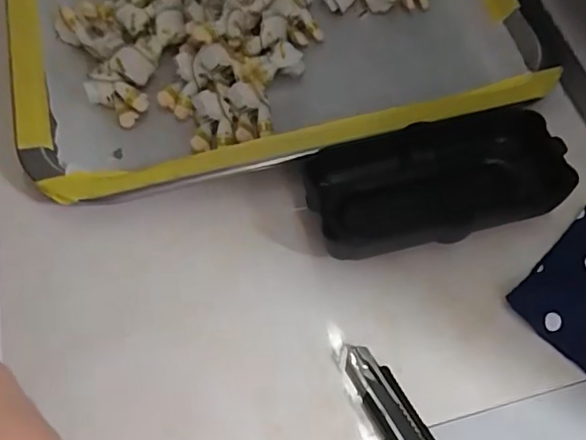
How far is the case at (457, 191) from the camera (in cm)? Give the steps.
Endpoints: (312, 212), (566, 148)
True span ≈ 11.8 cm
Span in pixels = √((566 − 312)² + (212 − 148)²) = 262 px
Focal length ≈ 540 px
Depth = focal length × true span ÷ span in pixels = 540 × 11.8 ÷ 262 = 24.3 cm
